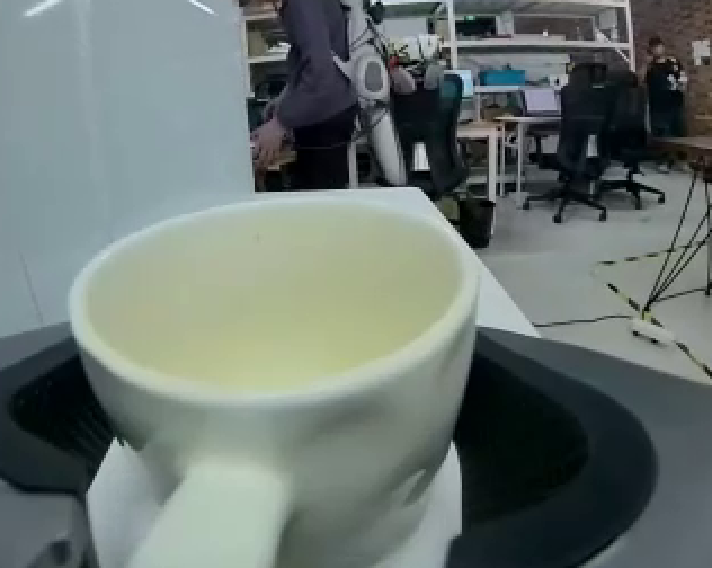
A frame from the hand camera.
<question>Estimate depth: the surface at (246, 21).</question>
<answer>About 2.2 meters.</answer>
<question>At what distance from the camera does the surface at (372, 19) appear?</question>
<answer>1.0 meters or so.</answer>
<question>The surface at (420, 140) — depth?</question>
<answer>Roughly 1.6 meters.</answer>
